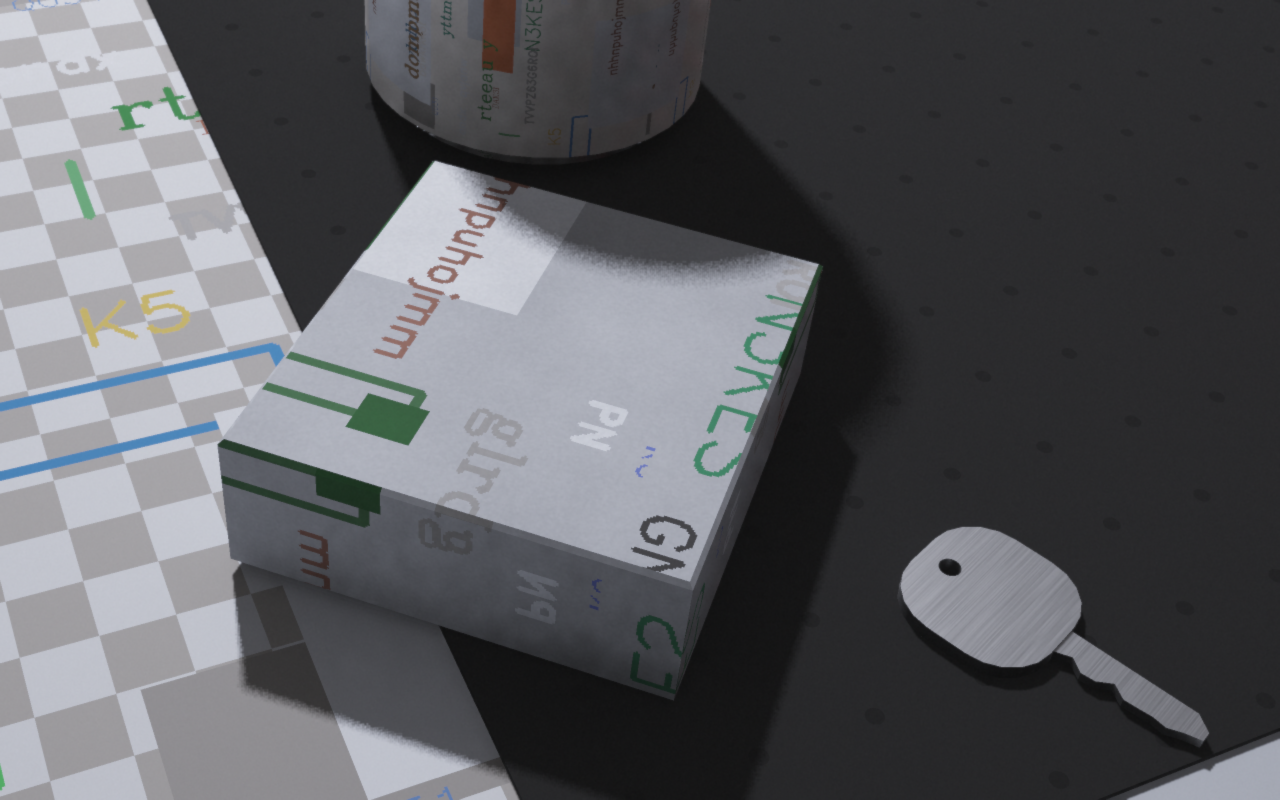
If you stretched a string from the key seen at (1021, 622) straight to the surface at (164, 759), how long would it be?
Approx. 13.9 cm
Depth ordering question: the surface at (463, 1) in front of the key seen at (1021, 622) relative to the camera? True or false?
False
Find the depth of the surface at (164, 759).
Approx. 24.5 cm
